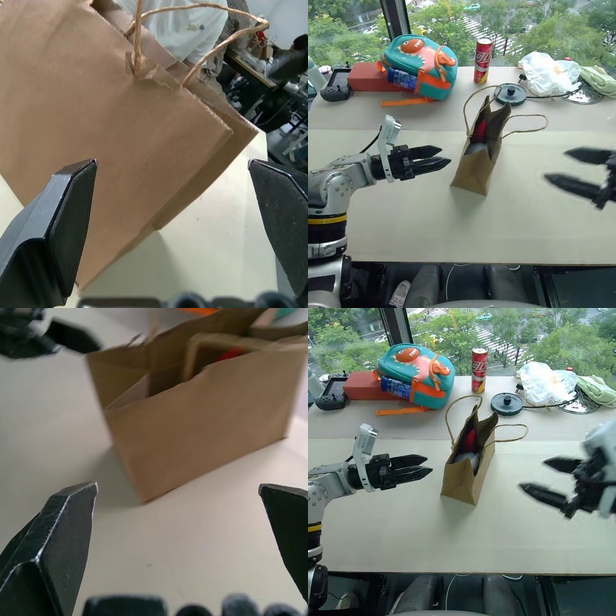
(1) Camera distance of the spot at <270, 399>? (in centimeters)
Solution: The spot at <270, 399> sits about 27 cm away.
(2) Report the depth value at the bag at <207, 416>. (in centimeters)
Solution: It's roughly 25 cm from the lens.
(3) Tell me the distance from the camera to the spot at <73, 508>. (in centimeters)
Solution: Close to 8 cm.
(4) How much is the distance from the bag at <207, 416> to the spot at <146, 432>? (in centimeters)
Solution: It comes to 6 cm.
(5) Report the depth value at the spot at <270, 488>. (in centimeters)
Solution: Around 9 cm.
